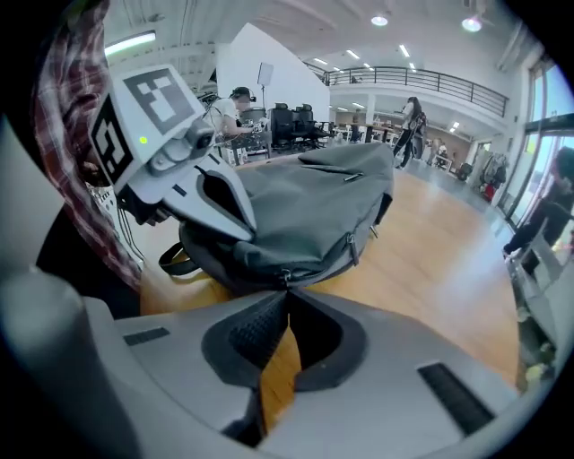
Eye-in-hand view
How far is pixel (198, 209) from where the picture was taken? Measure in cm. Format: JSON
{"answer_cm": 11.0}
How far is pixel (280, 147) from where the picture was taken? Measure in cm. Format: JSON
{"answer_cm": 324.8}
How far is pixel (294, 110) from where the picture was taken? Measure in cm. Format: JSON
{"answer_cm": 291.1}
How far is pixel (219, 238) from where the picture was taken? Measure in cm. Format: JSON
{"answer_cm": 13.5}
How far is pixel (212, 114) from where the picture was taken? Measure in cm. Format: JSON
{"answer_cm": 100.1}
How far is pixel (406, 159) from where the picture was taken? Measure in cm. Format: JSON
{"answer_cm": 208.2}
